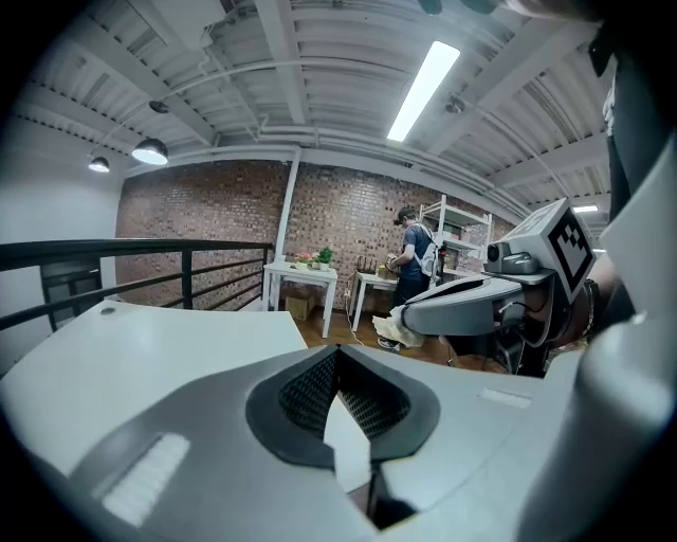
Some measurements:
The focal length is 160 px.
Input: Along the viewing direction, how far away is the person at (414, 265)? In feet, please. A rough figure will do.
Output: 5 ft.
Input: camera-to-surface at (193, 220) minus camera-to-tissue at (398, 332)? In feet, please. A rough figure will do.
Output: 7 ft.
Input: Distance of the surface at (222, 193) from the lens? In feet, please. A rough figure will do.
Output: 7 ft.
